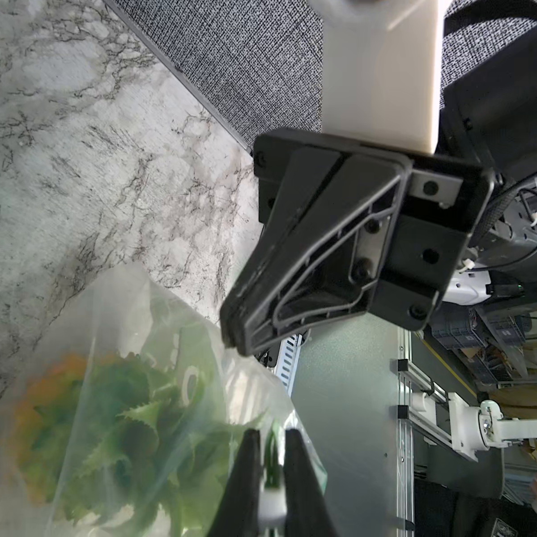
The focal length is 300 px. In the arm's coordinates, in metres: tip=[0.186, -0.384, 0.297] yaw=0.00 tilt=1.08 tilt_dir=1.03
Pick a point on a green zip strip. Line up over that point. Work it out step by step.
Green zip strip: at (271, 449)
Going straight down, the gripper lands at: (59, 419)
Error right in the image ≈ -0.004 m
Error up in the image ≈ 0.000 m
Image right, in the arm's axes = (cos(yaw), sin(yaw)) = (cos(0.00), sin(0.00)) = (1.000, 0.000)
Image up, in the arm's axes = (-sin(yaw), cos(yaw)) = (0.000, 1.000)
Move = error right × image right + error up × image up = -0.004 × (1.000, 0.000) + 0.000 × (0.000, 1.000) = (-0.004, 0.000) m
Goal = tip + move = (0.186, -0.384) + (-0.004, 0.000) = (0.182, -0.384) m
Length of the move = √((-0.004)² + 0.000²) = 0.004 m
Lined up before the move (within 0.02 m)? 0.004 < 0.02, so yes
